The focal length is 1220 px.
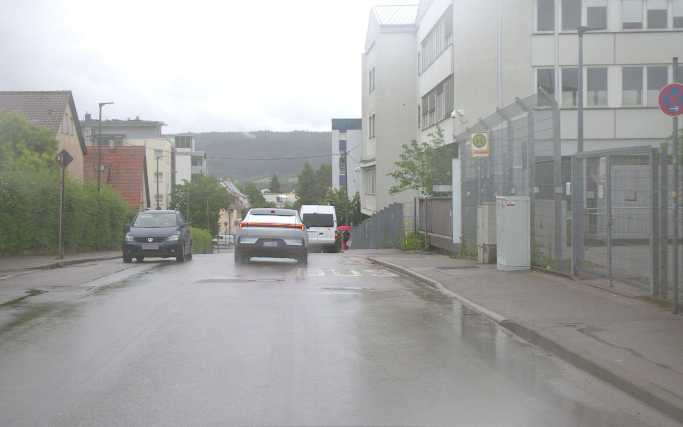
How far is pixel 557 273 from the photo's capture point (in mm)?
23220

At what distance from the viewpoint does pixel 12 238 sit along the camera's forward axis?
109ft

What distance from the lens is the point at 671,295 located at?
54.0ft

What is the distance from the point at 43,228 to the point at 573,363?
28.1 m

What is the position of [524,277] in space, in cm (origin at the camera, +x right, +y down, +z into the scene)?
(348, 127, 2298)

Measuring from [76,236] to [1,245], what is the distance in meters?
10.7

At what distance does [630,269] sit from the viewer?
1868 cm

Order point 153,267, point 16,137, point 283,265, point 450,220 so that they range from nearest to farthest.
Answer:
point 283,265 → point 153,267 → point 16,137 → point 450,220

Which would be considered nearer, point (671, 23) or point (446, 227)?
point (446, 227)

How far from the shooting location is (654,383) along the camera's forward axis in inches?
383

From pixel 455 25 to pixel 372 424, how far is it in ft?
184

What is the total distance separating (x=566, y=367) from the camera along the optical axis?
454 inches

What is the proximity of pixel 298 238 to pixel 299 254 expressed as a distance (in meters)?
0.39

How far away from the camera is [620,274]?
62.8 ft

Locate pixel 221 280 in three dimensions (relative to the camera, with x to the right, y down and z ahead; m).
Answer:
(-2.28, 1.37, 23.63)

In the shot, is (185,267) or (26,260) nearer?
(26,260)

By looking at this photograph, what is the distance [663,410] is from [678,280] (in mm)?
7760

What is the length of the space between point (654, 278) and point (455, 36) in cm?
4692

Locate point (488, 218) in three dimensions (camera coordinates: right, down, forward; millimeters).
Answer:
(3628, 216, 29631)

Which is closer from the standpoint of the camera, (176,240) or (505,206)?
(505,206)

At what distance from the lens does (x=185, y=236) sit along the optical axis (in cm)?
3585

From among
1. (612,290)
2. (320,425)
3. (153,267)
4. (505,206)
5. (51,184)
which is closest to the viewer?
(320,425)

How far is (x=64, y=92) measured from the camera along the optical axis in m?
67.6
